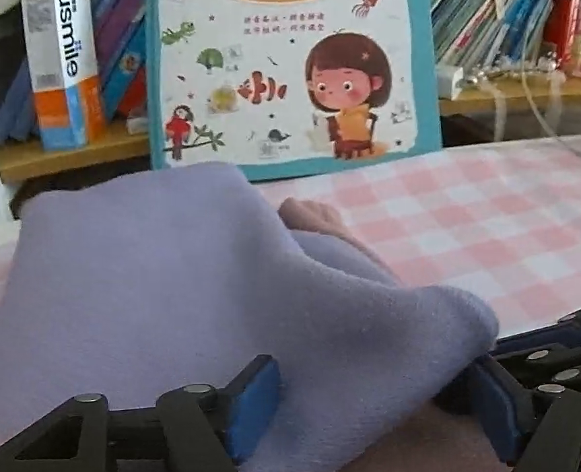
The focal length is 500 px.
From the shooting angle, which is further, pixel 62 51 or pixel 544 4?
pixel 544 4

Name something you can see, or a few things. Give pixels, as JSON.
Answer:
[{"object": "garment", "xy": [215, 310]}]

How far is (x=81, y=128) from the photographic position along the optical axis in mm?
418

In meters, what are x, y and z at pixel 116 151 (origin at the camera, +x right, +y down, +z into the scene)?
(-0.155, -0.073, 0.421)

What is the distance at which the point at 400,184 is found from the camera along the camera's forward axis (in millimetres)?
384

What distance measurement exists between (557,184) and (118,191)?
0.327m

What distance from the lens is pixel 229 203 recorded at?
0.234 meters

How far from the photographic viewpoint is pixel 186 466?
0.072m

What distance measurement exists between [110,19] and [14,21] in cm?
10.5

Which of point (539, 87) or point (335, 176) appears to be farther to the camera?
point (539, 87)

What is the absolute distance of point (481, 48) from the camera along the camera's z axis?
50.5 centimetres

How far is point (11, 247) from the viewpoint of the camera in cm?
36.4

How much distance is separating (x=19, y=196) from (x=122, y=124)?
4.86 inches

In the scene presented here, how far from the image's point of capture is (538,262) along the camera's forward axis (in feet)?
0.921

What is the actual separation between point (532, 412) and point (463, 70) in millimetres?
483

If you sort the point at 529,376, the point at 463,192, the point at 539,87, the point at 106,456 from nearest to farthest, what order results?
the point at 106,456
the point at 529,376
the point at 463,192
the point at 539,87

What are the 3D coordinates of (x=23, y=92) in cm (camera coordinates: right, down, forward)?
(-27.3, -14.1, 44.1)

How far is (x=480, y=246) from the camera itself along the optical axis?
304mm
